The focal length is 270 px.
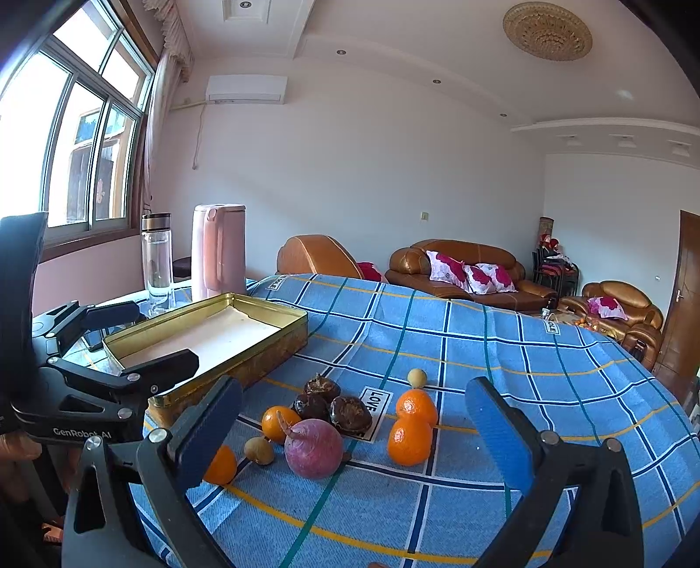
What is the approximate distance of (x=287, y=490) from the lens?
0.569ft

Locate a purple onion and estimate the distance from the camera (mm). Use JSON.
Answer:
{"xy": [314, 449], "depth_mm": 177}

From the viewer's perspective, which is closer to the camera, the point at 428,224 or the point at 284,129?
the point at 284,129

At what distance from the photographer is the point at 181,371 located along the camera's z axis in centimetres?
12.7

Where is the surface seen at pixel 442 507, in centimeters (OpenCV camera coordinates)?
(7.3, 16.8, 16.1)

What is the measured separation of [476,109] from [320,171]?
2.417 meters

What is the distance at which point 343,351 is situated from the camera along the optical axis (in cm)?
42.5

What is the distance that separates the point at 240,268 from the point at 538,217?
15.375 ft

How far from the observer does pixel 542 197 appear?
3477 mm

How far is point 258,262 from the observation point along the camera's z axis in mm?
2526

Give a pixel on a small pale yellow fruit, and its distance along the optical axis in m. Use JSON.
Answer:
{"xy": [417, 377], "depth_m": 0.332}

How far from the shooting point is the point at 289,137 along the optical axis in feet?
7.279

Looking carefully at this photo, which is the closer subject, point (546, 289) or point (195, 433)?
point (195, 433)

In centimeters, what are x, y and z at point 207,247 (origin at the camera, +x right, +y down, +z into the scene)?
(-27.4, -9.9, 44.7)

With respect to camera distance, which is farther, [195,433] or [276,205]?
[276,205]

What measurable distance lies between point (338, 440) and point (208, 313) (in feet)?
1.226

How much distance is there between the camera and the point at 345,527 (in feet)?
0.475

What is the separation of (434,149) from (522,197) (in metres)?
1.762

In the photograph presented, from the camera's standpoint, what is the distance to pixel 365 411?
25.7 cm
